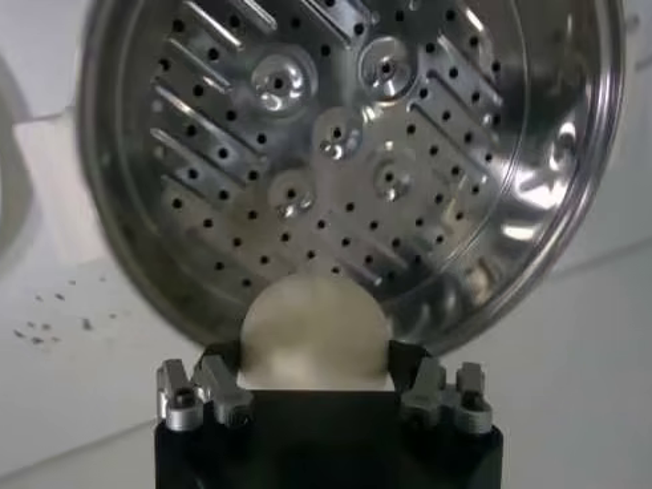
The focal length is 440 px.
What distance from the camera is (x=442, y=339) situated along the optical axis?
0.29m

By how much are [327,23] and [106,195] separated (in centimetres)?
16.4

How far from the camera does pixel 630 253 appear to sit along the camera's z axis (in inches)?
23.27

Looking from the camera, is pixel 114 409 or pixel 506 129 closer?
pixel 506 129

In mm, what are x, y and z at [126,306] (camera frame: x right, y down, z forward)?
(-217, 67, 456)

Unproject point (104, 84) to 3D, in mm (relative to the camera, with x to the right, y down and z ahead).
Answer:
(-119, -86, 225)

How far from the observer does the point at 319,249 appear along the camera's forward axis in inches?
12.52

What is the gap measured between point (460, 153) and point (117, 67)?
22.7 centimetres

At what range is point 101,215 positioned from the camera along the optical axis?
0.22 metres

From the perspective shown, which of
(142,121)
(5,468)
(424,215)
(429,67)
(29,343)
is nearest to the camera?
(142,121)

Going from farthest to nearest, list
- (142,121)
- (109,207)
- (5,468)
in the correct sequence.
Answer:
(5,468) → (142,121) → (109,207)

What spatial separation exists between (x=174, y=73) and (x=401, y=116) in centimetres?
14.7

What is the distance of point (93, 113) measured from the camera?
0.22 meters

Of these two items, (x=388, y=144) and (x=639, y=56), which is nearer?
(x=388, y=144)

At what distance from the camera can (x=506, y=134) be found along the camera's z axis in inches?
12.35

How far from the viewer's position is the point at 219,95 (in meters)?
0.26

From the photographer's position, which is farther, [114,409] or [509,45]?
[114,409]

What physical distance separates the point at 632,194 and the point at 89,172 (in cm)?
59.8

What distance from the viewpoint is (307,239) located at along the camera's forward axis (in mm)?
313

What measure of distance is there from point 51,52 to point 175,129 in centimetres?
18.8

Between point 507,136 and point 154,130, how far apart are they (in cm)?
23.9

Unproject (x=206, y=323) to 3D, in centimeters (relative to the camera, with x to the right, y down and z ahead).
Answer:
(-7.2, 4.7, 25.6)

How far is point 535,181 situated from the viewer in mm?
304
